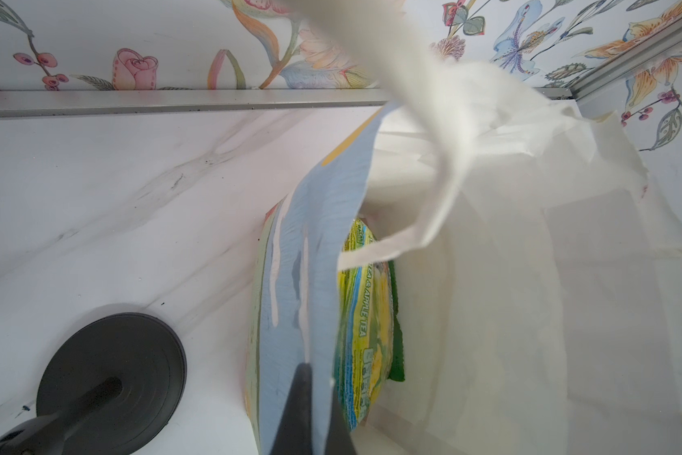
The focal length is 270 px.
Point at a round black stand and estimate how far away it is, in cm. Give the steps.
Pixel: (128, 347)
Edges: (79, 330), (148, 441)
Size in pixels = √((148 - 79)² + (441 - 330)²) = 131 px
Actual size ≈ 11.3 cm
Distance = focal length · actual size / size in pixels = 270 · 11.3 / 131 = 23.3 cm
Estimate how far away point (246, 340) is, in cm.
29.8
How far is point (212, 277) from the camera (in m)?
0.302
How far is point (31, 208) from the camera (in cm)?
26.6
